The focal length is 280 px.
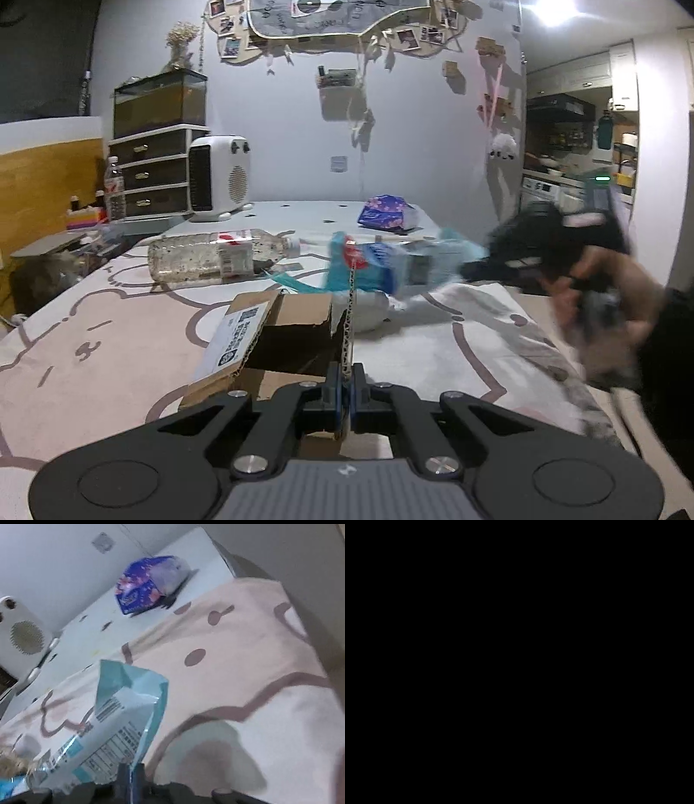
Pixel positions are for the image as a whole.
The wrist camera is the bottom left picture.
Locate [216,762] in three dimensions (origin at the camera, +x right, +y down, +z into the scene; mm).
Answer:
(30, 63, 175)

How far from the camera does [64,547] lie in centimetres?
81.0

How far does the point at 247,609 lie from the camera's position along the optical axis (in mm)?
273

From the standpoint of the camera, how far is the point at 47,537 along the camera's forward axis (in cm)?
78.3

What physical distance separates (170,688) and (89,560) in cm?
72.2

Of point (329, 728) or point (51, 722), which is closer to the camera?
point (329, 728)

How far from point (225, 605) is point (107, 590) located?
686 mm

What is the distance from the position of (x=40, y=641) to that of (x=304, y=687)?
0.770 m

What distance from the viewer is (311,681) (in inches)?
7.26

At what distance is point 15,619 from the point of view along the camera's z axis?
0.721 m

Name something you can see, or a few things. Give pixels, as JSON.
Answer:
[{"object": "light-blue snack wrapper", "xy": [111, 725]}]

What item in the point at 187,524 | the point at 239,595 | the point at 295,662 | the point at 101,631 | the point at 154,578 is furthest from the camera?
the point at 187,524

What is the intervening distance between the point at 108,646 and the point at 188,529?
50.4 centimetres

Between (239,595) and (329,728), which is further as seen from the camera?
(239,595)

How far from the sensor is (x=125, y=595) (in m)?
0.489

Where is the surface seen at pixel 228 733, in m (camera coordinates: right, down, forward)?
(0.039, 0.046, 0.186)

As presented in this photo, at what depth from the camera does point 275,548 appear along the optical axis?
80.0 cm

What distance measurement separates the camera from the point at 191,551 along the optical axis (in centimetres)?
58.2
